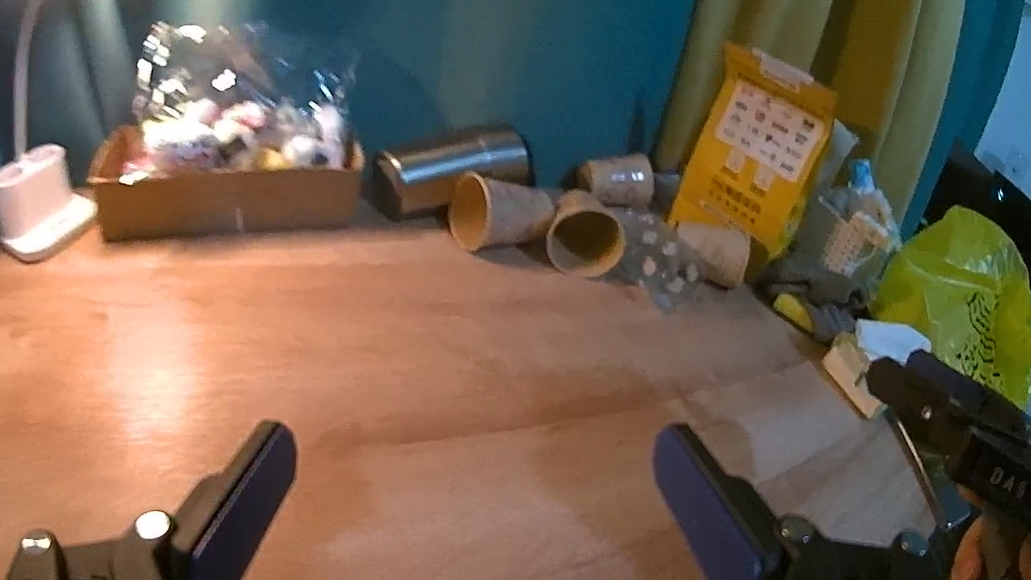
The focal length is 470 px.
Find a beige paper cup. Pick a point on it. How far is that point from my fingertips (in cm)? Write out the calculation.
Where the fingertips would meet: pixel (470, 426), depth ≈ 13.1 cm
Beige paper cup: pixel (488, 211), depth ≈ 41.5 cm
Forward = object depth − fingertip depth = 41.5 − 13.1 = 28.4 cm
Right of the fingertips ≈ 1.5 cm
Down from the fingertips ≈ -11.5 cm
Distance = √(forward² + right² + down²) = √(28.4² + 1.5² + (-11.5)²) = 30.7 cm
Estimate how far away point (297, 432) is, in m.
0.262
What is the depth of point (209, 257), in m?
0.366
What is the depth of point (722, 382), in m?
0.372
